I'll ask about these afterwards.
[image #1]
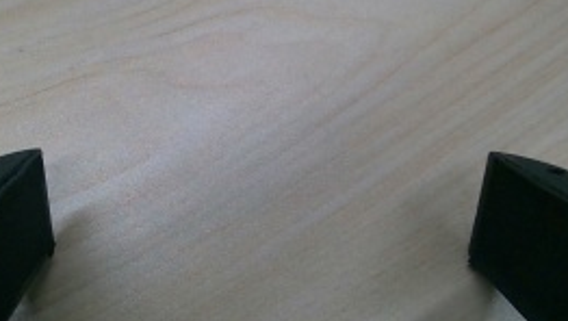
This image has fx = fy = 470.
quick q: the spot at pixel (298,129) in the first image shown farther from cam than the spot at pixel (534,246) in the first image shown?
Yes

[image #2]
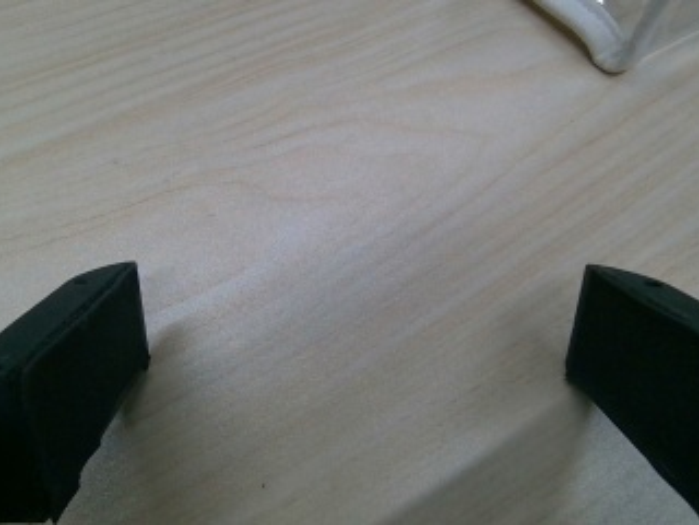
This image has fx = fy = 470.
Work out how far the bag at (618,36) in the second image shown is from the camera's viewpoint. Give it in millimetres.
143

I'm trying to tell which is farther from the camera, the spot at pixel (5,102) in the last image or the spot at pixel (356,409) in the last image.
spot at pixel (5,102) in the last image

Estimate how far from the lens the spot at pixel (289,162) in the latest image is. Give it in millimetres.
119

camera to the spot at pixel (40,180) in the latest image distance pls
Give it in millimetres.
112

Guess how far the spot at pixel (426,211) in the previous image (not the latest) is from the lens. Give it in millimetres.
106

